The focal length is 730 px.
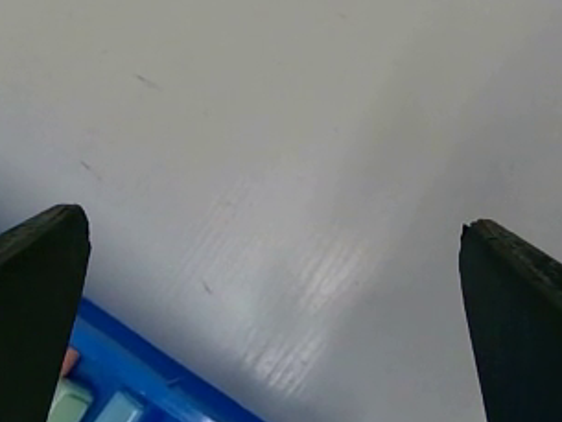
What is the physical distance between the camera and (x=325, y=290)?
0.424 meters

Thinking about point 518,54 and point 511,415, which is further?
point 518,54

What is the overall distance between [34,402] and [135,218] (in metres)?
0.318

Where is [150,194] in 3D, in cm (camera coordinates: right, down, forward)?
(-7.9, -1.1, 44.1)

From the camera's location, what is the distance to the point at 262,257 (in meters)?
0.430

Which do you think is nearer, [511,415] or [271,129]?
[511,415]

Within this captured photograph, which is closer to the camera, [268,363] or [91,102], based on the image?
[268,363]

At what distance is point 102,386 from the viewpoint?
1.389 ft

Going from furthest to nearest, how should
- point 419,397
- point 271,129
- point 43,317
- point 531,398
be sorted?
point 271,129, point 419,397, point 43,317, point 531,398

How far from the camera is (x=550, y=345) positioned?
10.0 centimetres

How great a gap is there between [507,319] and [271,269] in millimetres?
313

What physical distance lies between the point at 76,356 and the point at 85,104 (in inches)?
6.00

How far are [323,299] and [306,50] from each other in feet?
0.495

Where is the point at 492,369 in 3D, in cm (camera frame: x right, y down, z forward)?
(3.7, 2.7, 12.7)

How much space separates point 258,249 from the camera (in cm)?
43.0

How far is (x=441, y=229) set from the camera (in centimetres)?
42.1

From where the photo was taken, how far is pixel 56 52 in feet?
1.505

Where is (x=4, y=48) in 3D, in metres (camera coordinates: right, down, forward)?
(-0.178, -0.105, 0.462)

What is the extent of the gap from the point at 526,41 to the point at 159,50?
22.6 cm

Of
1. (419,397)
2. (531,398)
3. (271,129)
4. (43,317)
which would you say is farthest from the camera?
(271,129)

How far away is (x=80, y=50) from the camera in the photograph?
0.457 meters

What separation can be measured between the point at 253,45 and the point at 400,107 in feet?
0.326

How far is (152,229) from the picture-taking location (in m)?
0.438
